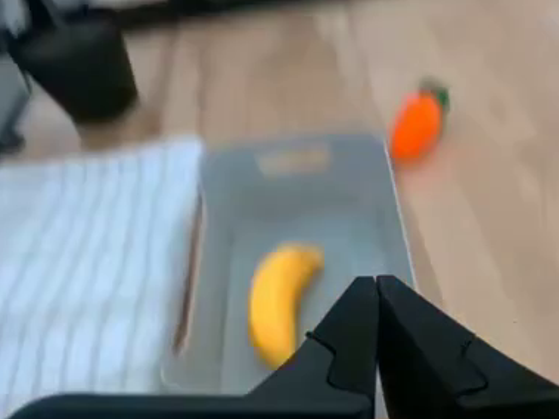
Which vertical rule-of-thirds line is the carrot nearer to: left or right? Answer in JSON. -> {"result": "right"}
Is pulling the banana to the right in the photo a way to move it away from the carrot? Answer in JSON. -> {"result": "no"}
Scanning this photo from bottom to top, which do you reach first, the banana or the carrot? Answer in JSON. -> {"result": "the banana"}
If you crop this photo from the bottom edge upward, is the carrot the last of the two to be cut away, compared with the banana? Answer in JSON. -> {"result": "yes"}
